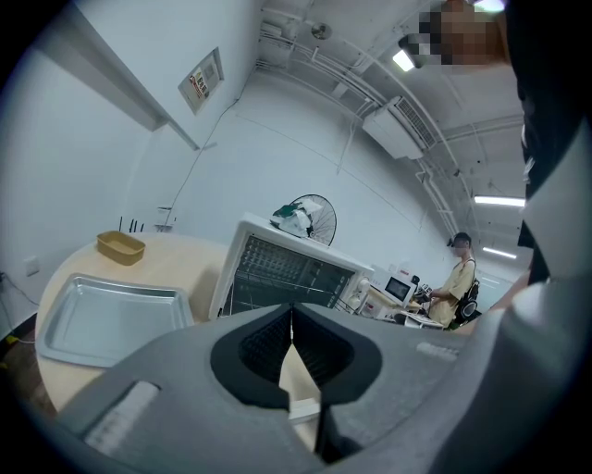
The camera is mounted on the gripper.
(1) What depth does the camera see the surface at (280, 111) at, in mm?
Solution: The camera is 1565 mm from the surface at (280, 111).
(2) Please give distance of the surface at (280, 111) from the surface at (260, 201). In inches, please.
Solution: It comes to 52.1 in.
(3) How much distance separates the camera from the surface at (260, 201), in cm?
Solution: Roughly 170.2 cm from the viewpoint.
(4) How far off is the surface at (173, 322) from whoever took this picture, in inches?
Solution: Close to 8.9 in.
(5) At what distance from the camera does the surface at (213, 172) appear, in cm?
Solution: The camera is 150.0 cm from the surface at (213, 172).
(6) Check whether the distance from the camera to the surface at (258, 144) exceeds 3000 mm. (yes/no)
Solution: no
